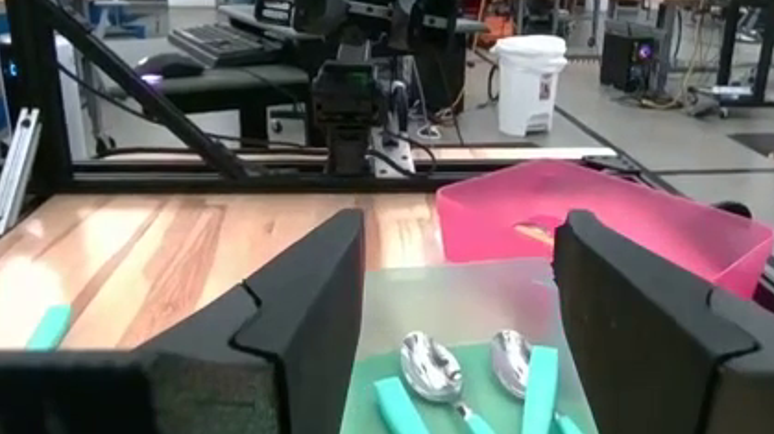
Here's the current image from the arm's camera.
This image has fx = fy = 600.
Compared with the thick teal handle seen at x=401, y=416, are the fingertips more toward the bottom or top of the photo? top
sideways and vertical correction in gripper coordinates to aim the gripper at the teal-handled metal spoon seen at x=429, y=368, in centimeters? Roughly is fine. 1 right, 24 down
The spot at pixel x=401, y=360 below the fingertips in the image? yes
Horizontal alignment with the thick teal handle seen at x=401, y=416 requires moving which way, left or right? left
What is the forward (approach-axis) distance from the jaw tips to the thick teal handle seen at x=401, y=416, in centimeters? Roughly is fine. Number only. 19
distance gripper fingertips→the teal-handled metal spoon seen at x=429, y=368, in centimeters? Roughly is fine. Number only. 33
